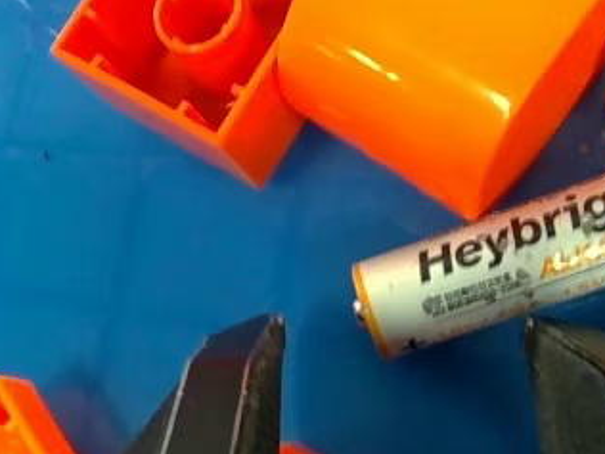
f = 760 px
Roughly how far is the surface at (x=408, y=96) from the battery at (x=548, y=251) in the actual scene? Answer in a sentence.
A string stretched from the surface at (x=408, y=96) to the battery at (x=548, y=251) would measure 2.7 cm.
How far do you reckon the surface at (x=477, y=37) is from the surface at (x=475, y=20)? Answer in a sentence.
A string stretched from the surface at (x=477, y=37) to the surface at (x=475, y=20) would measure 0.2 cm.
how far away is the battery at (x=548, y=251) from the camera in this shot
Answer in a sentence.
The distance from the camera to the battery at (x=548, y=251) is 10.0 cm.
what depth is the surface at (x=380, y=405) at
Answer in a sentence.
The estimated depth of the surface at (x=380, y=405) from the camera is 11.0 cm.
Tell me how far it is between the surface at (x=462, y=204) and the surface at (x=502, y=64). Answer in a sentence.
The 3D distance between the surface at (x=462, y=204) and the surface at (x=502, y=64) comes to 2.2 cm.
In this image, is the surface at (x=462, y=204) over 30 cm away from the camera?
No.
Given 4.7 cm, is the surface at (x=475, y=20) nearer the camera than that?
No.
